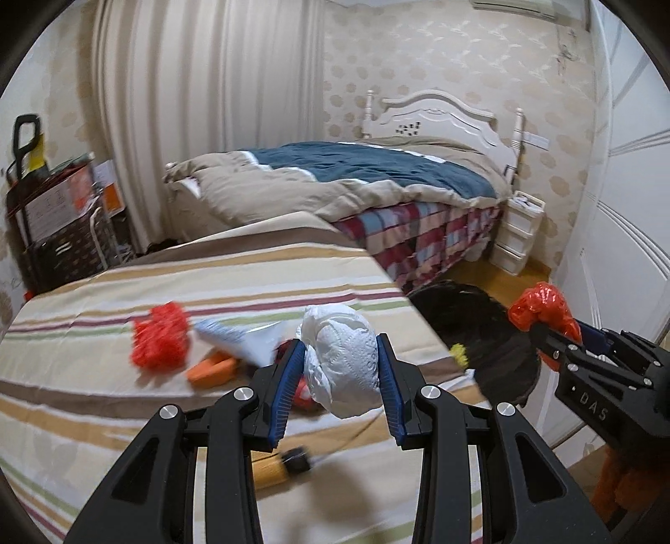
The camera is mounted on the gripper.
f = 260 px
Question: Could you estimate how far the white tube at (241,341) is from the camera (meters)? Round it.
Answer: 0.20 meters

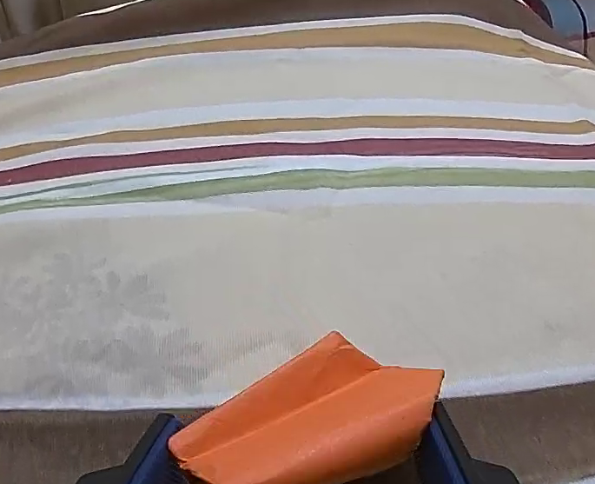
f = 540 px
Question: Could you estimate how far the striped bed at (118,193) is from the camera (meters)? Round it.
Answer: 0.21 meters

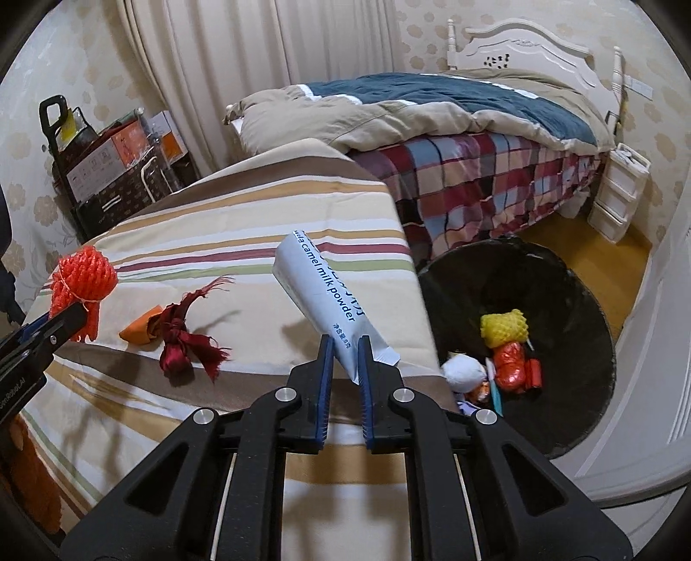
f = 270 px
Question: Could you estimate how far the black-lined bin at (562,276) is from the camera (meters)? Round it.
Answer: 0.27 meters

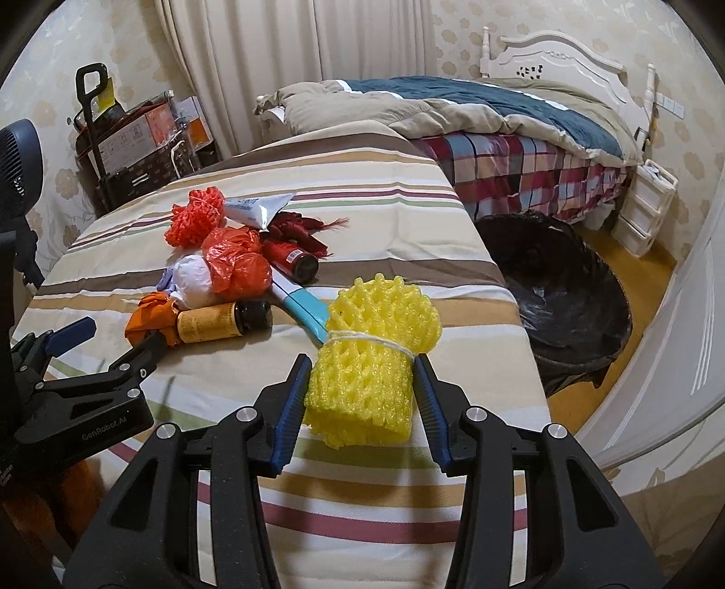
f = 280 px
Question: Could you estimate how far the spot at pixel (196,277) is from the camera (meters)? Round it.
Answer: 0.18 meters

